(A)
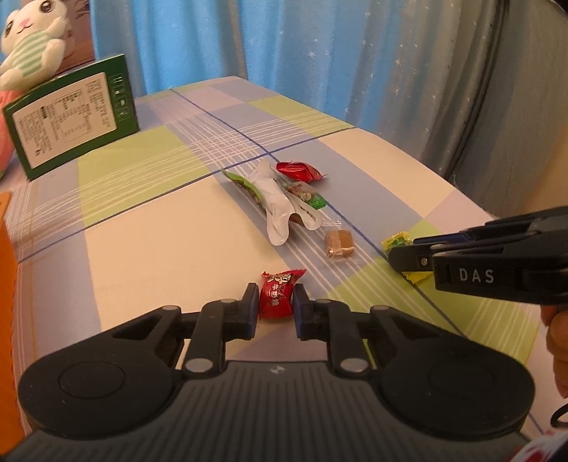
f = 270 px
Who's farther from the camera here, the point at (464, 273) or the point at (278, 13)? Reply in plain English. The point at (278, 13), I'd say.
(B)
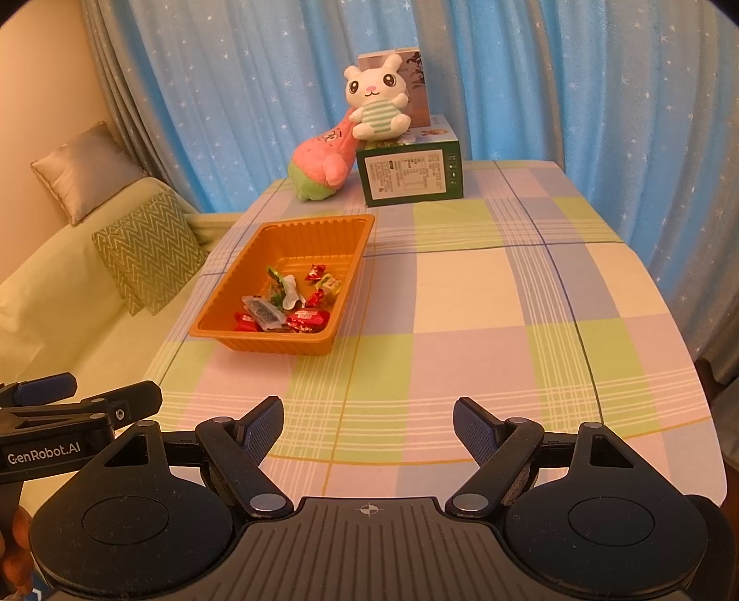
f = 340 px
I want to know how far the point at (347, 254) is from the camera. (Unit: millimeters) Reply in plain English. That's 592 mm.
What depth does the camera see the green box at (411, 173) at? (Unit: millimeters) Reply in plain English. It's roughly 643 mm from the lens.
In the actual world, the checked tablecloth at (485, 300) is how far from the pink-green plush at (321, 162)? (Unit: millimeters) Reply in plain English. I get 480 mm.
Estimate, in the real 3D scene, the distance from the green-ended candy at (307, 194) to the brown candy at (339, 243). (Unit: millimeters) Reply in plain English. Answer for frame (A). Close to 59 mm.
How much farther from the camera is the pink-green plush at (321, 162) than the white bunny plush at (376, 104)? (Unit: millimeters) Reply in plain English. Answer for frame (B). About 117 mm further away.
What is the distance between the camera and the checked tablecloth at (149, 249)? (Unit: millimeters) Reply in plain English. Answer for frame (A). About 202 mm from the camera.
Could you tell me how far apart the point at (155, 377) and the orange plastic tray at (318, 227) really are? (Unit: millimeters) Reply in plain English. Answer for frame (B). It's about 371 mm.
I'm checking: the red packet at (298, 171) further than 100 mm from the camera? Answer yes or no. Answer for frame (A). yes
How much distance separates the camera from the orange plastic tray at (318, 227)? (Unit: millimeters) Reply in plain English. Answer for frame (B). That's 577 mm.
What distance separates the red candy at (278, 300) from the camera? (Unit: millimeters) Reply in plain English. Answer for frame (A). Close to 151 mm.
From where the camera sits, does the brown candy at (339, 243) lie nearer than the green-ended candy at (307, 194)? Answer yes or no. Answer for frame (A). yes
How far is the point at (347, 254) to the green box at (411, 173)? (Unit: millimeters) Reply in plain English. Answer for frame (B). That's roughly 221 mm.
